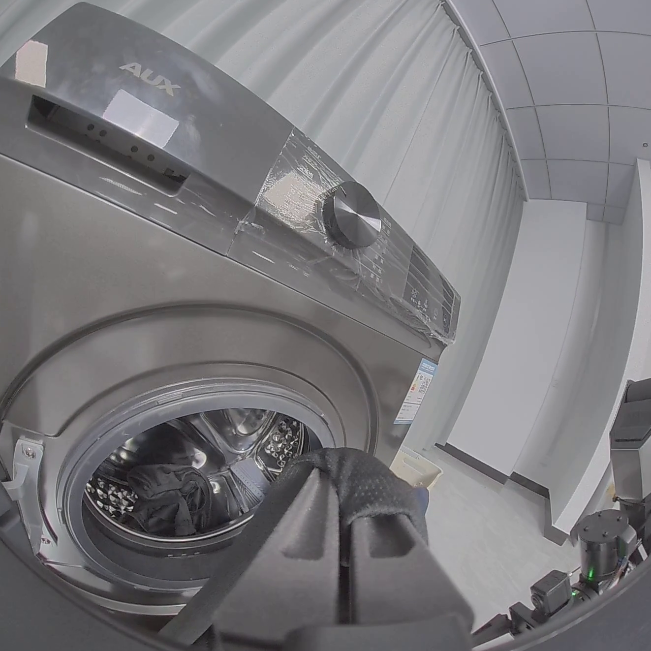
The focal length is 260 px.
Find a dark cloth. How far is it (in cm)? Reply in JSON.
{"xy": [172, 506], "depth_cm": 30.3}
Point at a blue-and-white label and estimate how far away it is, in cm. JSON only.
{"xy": [425, 372], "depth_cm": 38.9}
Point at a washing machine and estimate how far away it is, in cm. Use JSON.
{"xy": [156, 278], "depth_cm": 14.0}
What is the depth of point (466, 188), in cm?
138.8
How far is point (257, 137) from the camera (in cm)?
15.1
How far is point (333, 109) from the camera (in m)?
0.722
